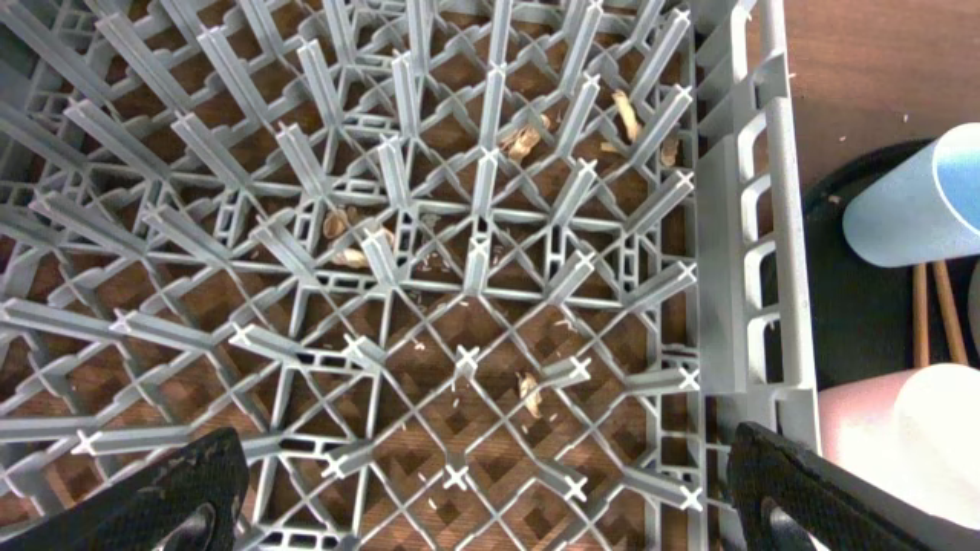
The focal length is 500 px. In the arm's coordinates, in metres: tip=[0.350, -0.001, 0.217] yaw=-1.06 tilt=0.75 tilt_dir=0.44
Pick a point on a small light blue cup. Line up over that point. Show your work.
Small light blue cup: pixel (913, 215)
Spot straight below the gripper: (464, 435)
Gap right in the image ≈ 0.272 m
Gap up in the image ≈ 0.132 m
Image right, in the arm's axes = (cos(yaw), sin(yaw)) = (cos(-1.06), sin(-1.06)) = (0.489, -0.872)
Image up, in the arm's axes = (-sin(yaw), cos(yaw)) = (0.872, 0.489)
Move = gap right · image right + gap up · image up = 0.272 · (0.489, -0.872) + 0.132 · (0.872, 0.489) = (0.248, -0.173) m
Goal = tip + move = (0.350, -0.001) + (0.248, -0.173) = (0.598, -0.174) m
Length of the move = √(0.248² + (-0.173)²) = 0.302 m
Lined up to begin with (within 0.02 m)? 0.302 ≥ 0.02, so no
